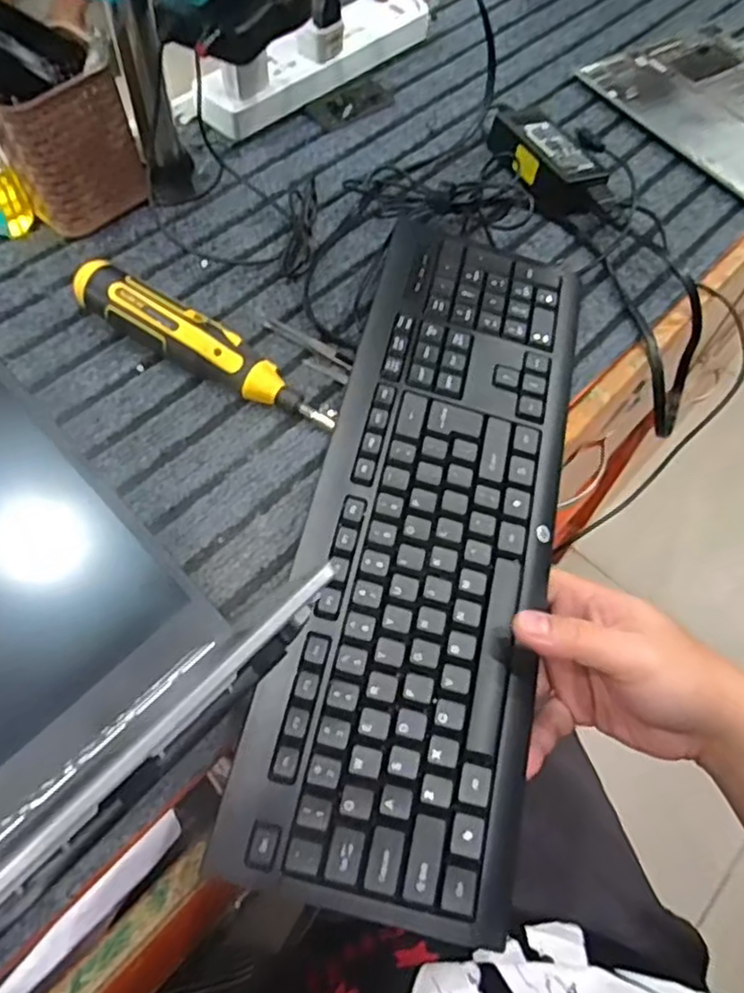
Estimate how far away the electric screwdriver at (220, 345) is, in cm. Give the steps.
Edges: (73, 274), (336, 421)
Physical span across the line of sight ≈ 20.4 cm
Apparent span = √((336 − 73)² + (421 − 274)²) = 301 px
Focal length ≈ 690 px
Distance = focal length × physical span / apparent span = 690 × 20.4 / 301 = 46.8 cm
